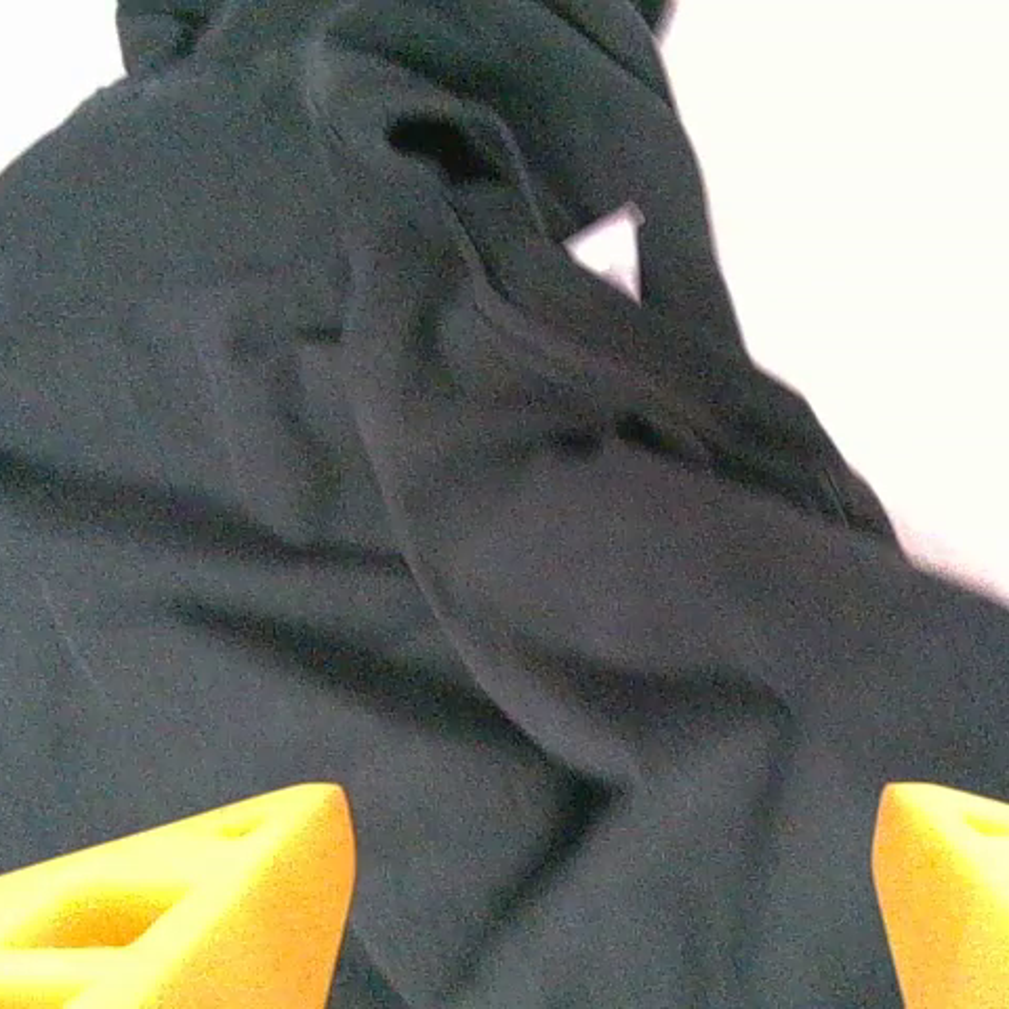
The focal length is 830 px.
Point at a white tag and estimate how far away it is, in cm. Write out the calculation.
Location: (602, 246)
Opposite edges: (568, 249), (637, 253)
Size in pixels = √((637 - 568)² + (253 - 249)²) = 69 px
True size ≈ 1.9 cm
Distance = focal length × true size / size in pixels = 830 × 1.9 / 69 = 22.9 cm
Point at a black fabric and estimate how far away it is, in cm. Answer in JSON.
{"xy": [326, 484], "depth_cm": 24.4}
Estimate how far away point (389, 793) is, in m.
0.217
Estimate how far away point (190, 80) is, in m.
0.259
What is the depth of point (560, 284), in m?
0.221
